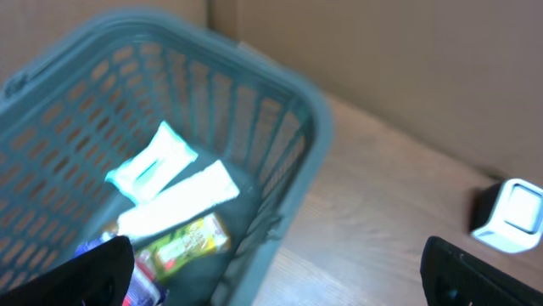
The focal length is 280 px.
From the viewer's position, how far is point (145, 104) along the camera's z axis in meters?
0.392

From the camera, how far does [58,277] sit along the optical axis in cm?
6.7

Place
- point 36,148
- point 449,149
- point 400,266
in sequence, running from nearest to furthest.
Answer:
point 36,148 < point 400,266 < point 449,149

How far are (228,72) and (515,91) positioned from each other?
496mm

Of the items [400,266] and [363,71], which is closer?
[400,266]

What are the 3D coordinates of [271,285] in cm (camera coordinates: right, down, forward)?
(-0.4, 22.4, 47.0)

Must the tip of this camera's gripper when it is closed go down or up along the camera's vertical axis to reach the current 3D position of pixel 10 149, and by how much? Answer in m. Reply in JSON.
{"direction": "up", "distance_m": 0.038}

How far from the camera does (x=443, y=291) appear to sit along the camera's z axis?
7.6cm

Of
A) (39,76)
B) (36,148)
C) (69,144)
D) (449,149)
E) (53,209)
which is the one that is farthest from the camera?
(449,149)

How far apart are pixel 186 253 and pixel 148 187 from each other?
134 mm

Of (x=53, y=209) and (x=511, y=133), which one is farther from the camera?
(x=511, y=133)

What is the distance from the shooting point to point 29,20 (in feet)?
1.154

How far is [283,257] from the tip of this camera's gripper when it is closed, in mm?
426

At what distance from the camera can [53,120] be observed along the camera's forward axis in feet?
0.909

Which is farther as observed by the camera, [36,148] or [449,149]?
[449,149]

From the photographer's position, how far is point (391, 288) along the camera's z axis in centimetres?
49.6

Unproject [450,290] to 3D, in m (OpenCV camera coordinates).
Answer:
(0.047, 0.036, 0.073)

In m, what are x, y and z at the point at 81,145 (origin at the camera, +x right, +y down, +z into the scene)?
(-0.232, -0.010, 0.329)

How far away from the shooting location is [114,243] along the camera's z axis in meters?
0.086

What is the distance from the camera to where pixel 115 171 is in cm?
41.5

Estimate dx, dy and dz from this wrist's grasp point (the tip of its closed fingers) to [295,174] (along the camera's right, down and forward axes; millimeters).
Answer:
(22, -14, 169)

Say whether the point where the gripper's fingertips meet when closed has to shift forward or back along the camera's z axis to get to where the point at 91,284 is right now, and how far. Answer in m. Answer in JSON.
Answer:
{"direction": "back", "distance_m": 0.020}

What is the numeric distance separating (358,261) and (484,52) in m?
0.419

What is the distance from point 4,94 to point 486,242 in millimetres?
771

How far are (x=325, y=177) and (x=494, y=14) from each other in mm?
379

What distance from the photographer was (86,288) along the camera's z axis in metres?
0.074

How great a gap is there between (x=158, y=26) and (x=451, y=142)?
634 millimetres
